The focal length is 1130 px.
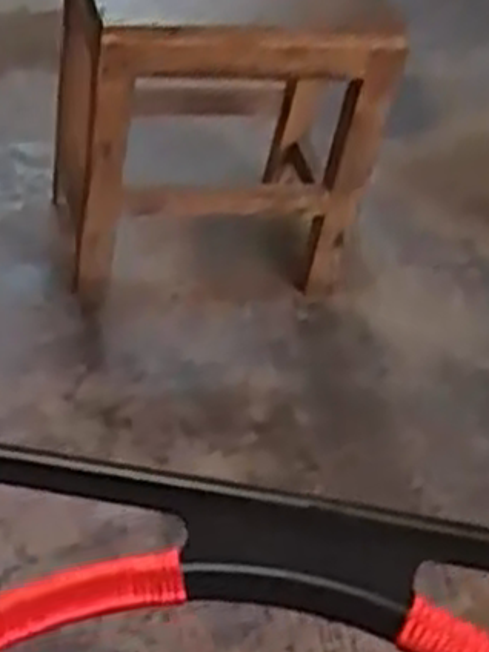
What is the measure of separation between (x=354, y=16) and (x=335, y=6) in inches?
0.70

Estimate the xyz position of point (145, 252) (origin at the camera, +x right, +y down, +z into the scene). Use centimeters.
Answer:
(-10.2, -7.4, 117.0)

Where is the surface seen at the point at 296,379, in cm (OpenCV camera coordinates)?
(4.7, 5.0, 106.7)

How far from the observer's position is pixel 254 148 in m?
1.282

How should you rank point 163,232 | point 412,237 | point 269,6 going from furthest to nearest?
point 412,237 → point 163,232 → point 269,6

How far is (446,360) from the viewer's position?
1.161m

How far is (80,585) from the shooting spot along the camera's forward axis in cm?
34.5

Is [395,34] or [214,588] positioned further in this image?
[395,34]

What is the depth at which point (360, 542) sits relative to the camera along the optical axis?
0.353 m

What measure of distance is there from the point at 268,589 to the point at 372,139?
2.579ft

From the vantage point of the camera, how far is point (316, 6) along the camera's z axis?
101.2 centimetres

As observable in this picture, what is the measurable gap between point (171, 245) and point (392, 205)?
36.1 centimetres

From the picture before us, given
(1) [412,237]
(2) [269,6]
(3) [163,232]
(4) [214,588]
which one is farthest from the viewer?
(1) [412,237]

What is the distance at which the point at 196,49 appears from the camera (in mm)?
995

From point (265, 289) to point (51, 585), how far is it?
884 mm

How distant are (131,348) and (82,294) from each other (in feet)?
0.280

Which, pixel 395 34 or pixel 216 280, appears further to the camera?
pixel 216 280

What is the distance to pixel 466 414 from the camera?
1.092 m

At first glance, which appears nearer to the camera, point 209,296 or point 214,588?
point 214,588

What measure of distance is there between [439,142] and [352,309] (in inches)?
15.43

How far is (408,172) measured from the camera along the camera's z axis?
1440mm

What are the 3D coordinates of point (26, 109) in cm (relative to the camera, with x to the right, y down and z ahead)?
(-25.0, -24.4, 131.5)

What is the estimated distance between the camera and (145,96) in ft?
3.894
